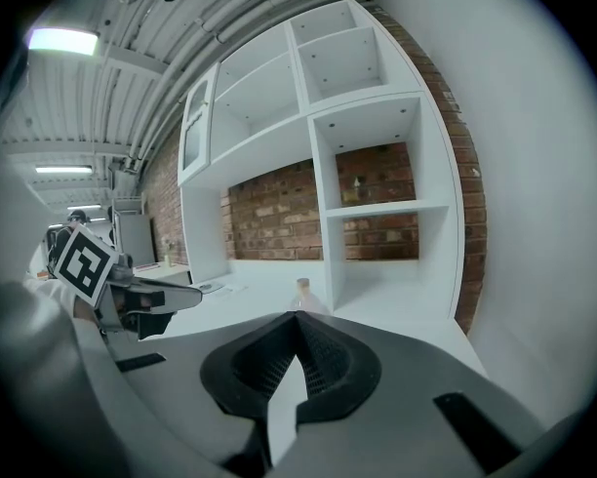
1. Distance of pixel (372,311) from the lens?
31.1 cm
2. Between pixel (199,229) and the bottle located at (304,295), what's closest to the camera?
the bottle located at (304,295)
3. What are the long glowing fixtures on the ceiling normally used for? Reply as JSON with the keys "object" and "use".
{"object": "ceiling light", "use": "lighting up the room"}
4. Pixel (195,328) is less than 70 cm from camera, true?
yes
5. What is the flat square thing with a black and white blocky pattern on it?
A printed visual marker tag
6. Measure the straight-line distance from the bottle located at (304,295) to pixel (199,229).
68.3 cm
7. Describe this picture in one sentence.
A wide-angle view from a gripper with dark jaws shows a white shelving unit with a desk surface against a brick wall, with a small clear bottle-like object ahead and another device bearing a black and white marker on the left.
